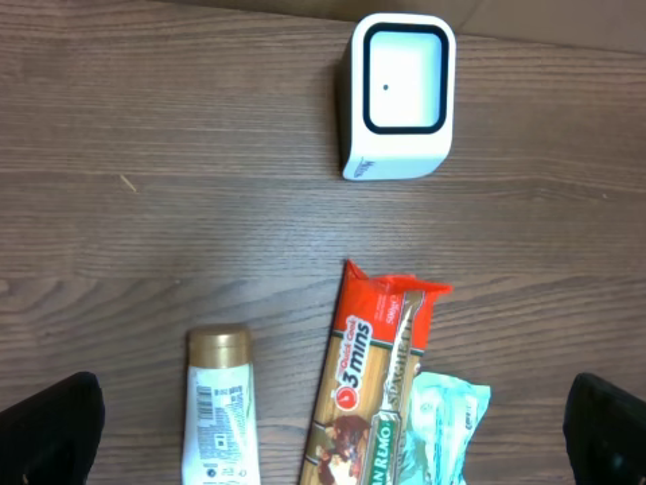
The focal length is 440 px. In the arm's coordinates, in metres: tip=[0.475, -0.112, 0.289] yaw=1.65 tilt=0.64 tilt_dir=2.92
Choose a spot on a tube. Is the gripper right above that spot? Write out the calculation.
Tube: pixel (220, 445)
Going straight down, the gripper lands at: (253, 333)
Error right in the image: about -0.023 m
Error up in the image: about -0.084 m
Image right, in the arm's axes = (cos(yaw), sin(yaw)) = (cos(1.65), sin(1.65)) = (-0.079, 0.997)
Image up, in the arm's axes = (-sin(yaw), cos(yaw)) = (-0.997, -0.079)
Move = error right * image right + error up * image up = -0.023 * (-0.079, 0.997) + (-0.084) * (-0.997, -0.079) = (0.086, -0.016) m
Target = tip + move = (0.475, -0.112) + (0.086, -0.016) = (0.561, -0.128) m
Length of the move = sqrt(0.086^2 + (-0.016)^2) = 0.087 m
Lined up (within 0.02 m)? 0.087 >= 0.02, so no
